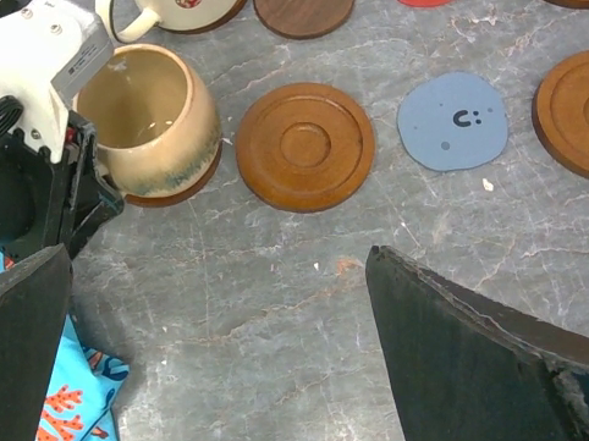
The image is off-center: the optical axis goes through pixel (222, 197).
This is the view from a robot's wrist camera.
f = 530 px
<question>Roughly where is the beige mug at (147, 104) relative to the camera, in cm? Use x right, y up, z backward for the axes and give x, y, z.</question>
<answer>-5.9, 7.3, -41.4</answer>
